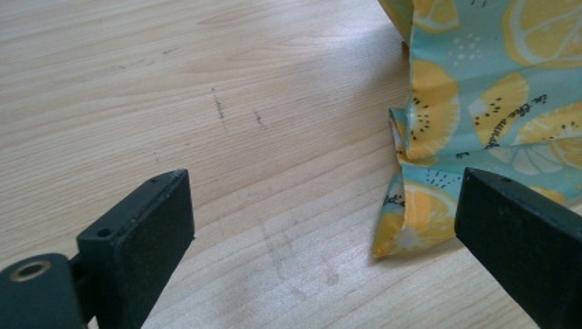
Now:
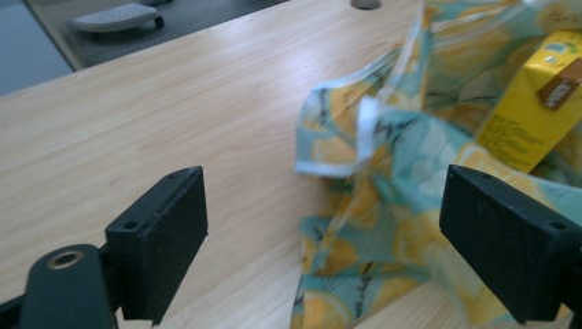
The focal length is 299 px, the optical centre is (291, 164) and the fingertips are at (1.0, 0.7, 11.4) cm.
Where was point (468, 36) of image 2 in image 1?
out of view
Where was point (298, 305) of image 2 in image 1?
[391, 203]
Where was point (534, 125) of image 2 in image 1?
out of view
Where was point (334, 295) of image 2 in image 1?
[446, 193]
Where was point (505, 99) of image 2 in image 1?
out of view
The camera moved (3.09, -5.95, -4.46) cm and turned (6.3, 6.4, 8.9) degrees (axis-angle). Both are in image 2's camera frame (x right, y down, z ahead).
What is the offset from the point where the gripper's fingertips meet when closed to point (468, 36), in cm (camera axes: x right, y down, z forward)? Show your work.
Match in image 1: out of view, so can't triangulate
Depth ~ 20.3 cm
Right of the camera ~ 12.2 cm
Down from the camera ~ -8.8 cm
Offset = (right, down, depth) - fingertips = (12.2, -8.8, 20.3) - (1.0, 0.7, 11.4) = (11.2, -9.5, 8.9) cm
Would the fingertips close on that exact spot? no
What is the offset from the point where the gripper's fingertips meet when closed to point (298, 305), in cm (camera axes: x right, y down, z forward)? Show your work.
Match in image 1: (391, 203)
Lens distortion: small
With the camera's turn undone = (391, 203) rotated by (-6.3, -6.4, -8.9) degrees = (364, 222)
Parallax in y = 222 - 305 = -83 px
Pixels from centre = 222 - 164 = 58 px
Depth = (focal length * move down - pixels from centre * move ahead) / parallax = (299 * (-5.95) - 58 * (-4.46)) / (-83) = (-1779.05 - (-258.68)) / (-83) = -1520.37 / (-83) = 18.3 cm
Right of the camera = (x - centre x) * depth / focal length = (298 - 291) * 18.3 / 299 = 0.4 cm
Down from the camera = (y - centre y) * depth / focal length = (305 - 164) * 18.3 / 299 = 8.6 cm
Offset = (right, down, depth) - fingertips = (0.4, 8.6, 18.3) - (1.0, 0.7, 11.4) = (-0.6, 7.9, 6.9) cm
Would the fingertips close on that exact spot? no
